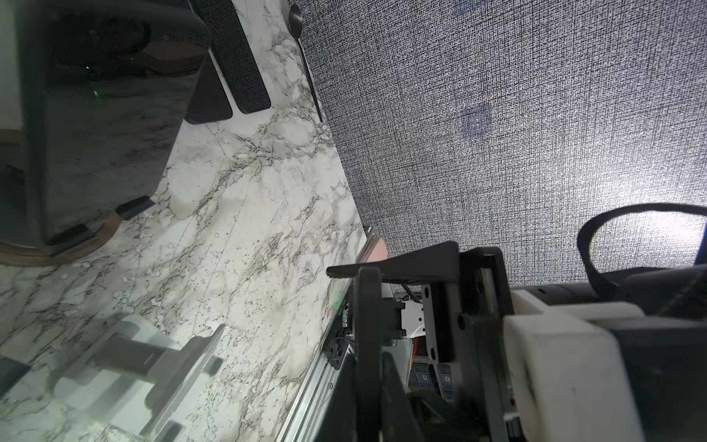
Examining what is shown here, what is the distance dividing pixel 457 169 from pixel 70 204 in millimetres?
667

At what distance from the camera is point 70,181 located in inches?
5.01

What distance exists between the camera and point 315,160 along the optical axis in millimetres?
537

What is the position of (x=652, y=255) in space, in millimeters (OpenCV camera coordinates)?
(716, 65, 610)

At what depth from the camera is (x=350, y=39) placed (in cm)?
57.4

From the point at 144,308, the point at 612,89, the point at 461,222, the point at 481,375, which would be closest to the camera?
the point at 481,375

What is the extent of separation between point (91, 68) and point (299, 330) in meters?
0.404

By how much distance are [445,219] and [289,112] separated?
0.494 metres

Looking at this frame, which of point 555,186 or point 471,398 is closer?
point 471,398

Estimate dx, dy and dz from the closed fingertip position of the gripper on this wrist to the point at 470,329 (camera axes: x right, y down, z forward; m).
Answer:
(0.059, 0.001, 0.040)

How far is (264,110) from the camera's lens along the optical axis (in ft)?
1.355

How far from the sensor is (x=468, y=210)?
0.690 metres

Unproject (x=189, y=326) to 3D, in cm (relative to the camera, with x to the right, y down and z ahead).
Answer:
(-19.1, 10.2, 27.0)

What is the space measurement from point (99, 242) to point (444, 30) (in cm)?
64.0

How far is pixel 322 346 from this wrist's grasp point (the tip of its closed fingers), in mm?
429

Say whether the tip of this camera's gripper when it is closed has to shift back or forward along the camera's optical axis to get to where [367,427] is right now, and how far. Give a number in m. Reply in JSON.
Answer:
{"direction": "back", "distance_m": 0.025}

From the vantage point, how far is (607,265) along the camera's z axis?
2.135 ft

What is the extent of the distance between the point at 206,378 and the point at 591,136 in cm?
79.5

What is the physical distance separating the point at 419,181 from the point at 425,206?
76mm

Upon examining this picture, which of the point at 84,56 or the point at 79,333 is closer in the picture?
the point at 84,56

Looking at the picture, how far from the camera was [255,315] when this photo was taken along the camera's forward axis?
35.0cm

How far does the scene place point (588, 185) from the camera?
1.894ft

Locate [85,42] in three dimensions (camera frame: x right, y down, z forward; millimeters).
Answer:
(-98, -61, 87)

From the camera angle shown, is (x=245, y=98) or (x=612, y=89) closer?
(x=245, y=98)

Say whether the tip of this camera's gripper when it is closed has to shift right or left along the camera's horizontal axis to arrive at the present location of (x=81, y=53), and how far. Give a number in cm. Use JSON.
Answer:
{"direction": "left", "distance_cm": 10.0}

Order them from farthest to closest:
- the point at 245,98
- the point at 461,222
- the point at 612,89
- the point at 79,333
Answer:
the point at 461,222
the point at 612,89
the point at 245,98
the point at 79,333

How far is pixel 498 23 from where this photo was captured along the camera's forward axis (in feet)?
1.604
